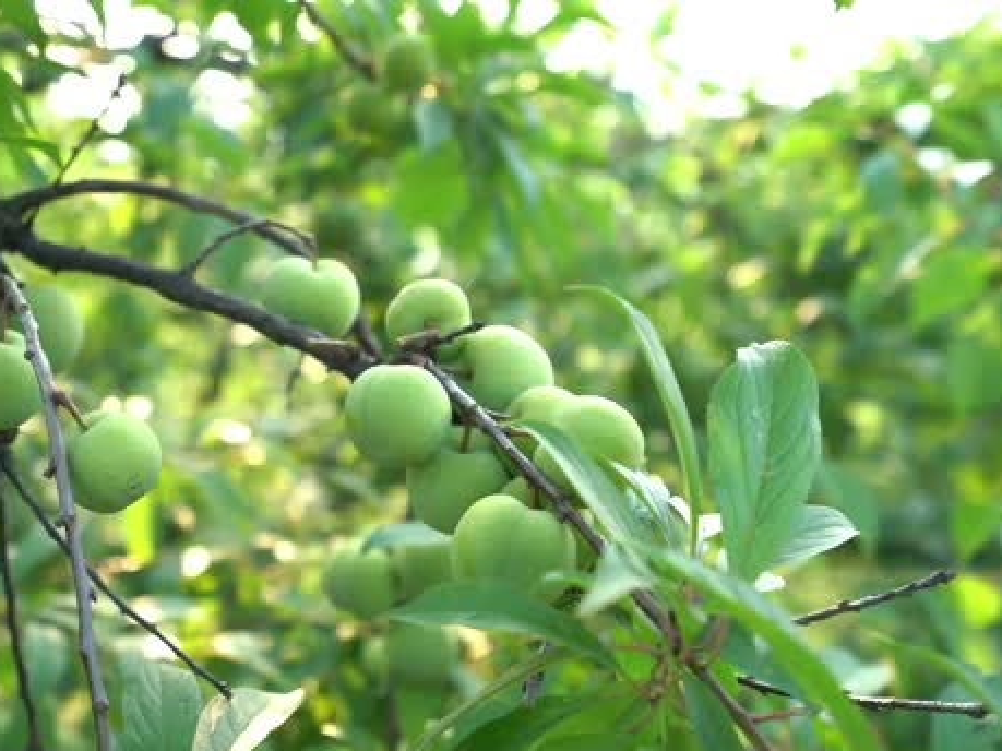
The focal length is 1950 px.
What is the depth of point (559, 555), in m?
0.60
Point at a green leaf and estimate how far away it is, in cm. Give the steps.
Pixel: (664, 394)
Edge pixels: (607, 289), (695, 531)
Size in pixels = √((695 − 607)² + (531 − 289)²) = 258 px
Physical size ≈ 7.9 cm
Distance from the camera = focal length × physical size ÷ size in pixels = 1950 × 7.9 ÷ 258 = 59.7 cm
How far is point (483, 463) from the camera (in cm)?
64.3
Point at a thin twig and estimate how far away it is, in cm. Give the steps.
Pixel: (878, 699)
Edge pixels: (734, 677), (989, 712)
Size in pixels = √((989 − 734)² + (712 − 677)²) = 257 px
Physical size ≈ 8.1 cm
Distance from the camera = focal length × physical size ÷ size in pixels = 1950 × 8.1 ÷ 257 = 61.5 cm
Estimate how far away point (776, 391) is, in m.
0.61
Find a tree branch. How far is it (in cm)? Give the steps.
Pixel: (103, 586)
Edge pixels: (3, 455), (225, 697)
Size in pixels = √((225 − 3)² + (697 − 455)²) = 328 px
Physical size ≈ 11.2 cm
Distance from the camera = focal length × physical size ÷ size in pixels = 1950 × 11.2 ÷ 328 = 66.6 cm
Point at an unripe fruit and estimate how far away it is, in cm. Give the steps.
Pixel: (509, 542)
Edge pixels: (452, 538), (573, 549)
Size in pixels = √((573 − 452)² + (549 − 538)²) = 121 px
Physical size ≈ 3.7 cm
Distance from the camera = focal length × physical size ÷ size in pixels = 1950 × 3.7 ÷ 121 = 59.6 cm
